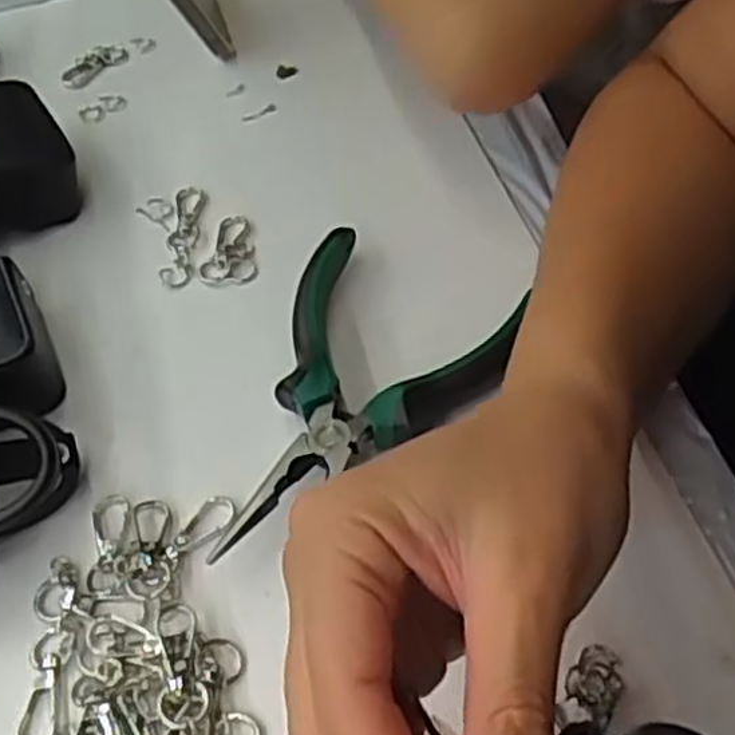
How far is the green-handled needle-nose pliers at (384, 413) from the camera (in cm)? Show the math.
Edges: (338, 227), (222, 557)
True size across the line of sight ≈ 13.1 cm
Apparent size = sqrt((338 - 222)^2 + (557 - 227)^2) = 350 px
Focal length ≈ 930 px
Distance = focal length * true size / apparent size = 930 * 13.1 / 350 = 34.8 cm
